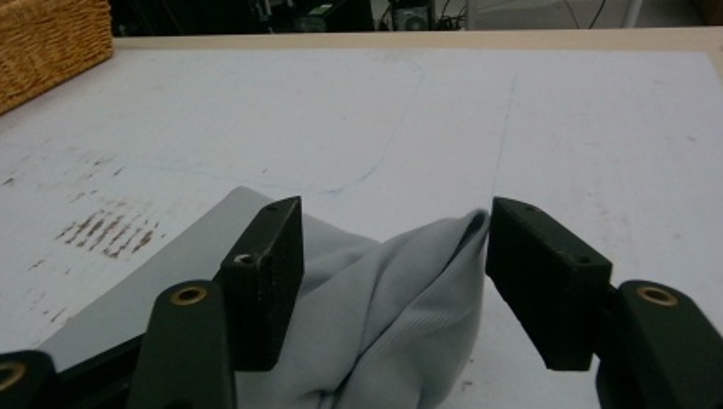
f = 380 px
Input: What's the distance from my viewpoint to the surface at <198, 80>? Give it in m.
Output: 0.391 meters or so.
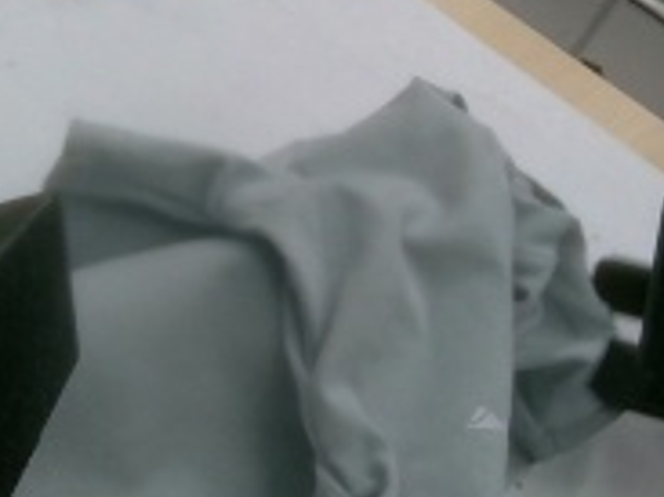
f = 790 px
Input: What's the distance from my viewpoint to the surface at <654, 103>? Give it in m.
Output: 2.345 meters or so.
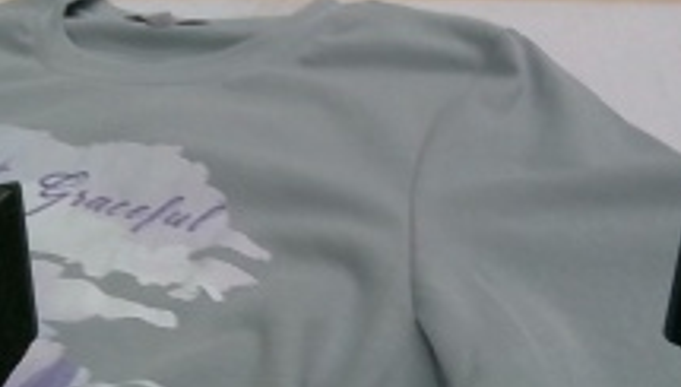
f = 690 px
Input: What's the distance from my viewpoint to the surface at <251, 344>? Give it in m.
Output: 0.195 meters or so.
